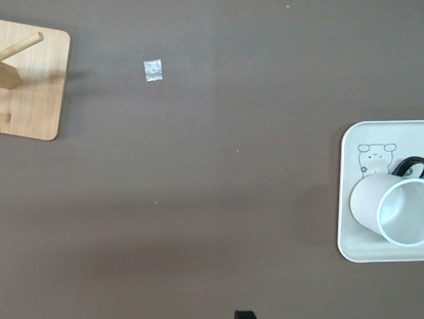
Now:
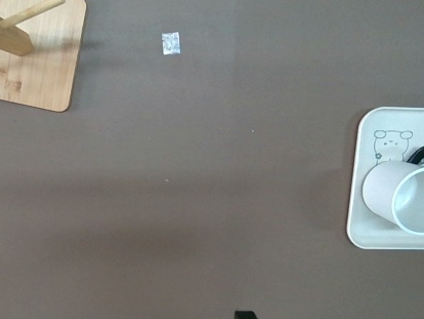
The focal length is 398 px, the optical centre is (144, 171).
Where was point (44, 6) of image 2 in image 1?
[24, 44]
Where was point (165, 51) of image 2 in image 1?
[148, 78]
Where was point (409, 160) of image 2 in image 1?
[394, 172]
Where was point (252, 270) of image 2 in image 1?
[245, 288]
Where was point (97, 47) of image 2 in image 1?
[83, 77]
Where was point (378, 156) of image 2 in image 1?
[363, 169]
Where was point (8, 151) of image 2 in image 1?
[1, 180]
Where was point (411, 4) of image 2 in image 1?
[383, 22]
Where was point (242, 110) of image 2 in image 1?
[225, 130]
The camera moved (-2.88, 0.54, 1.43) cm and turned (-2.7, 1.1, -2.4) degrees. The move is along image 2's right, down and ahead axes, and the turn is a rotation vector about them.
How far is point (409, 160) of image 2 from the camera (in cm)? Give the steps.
Same point in image 1: (394, 172)
Lens distortion: small
With the camera's turn undone = (394, 172) rotated by (2.7, -1.1, 2.4) degrees = (384, 164)
Disparity in x = 384 - 409 = -25 px
Pixels from centre = 384 - 144 = 240 px
Depth = (focal length · move right - pixels from centre · move ahead) / disparity = (398 · (-2.88) - 240 · 1.43) / (-25) = (-1146.24 - 343.2) / (-25) = -1489.44 / (-25) = 59.6 cm
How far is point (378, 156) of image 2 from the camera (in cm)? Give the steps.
Same point in image 1: (363, 169)
Lens distortion: small
With the camera's turn undone = (363, 169) rotated by (2.7, -1.1, 2.4) degrees = (354, 159)
Disparity in x = 354 - 378 = -24 px
Pixels from centre = 354 - 144 = 210 px
Depth = (focal length · move right - pixels from centre · move ahead) / disparity = (398 · (-2.88) - 210 · 1.43) / (-24) = (-1146.24 - 300.3) / (-24) = -1446.54 / (-24) = 60.3 cm
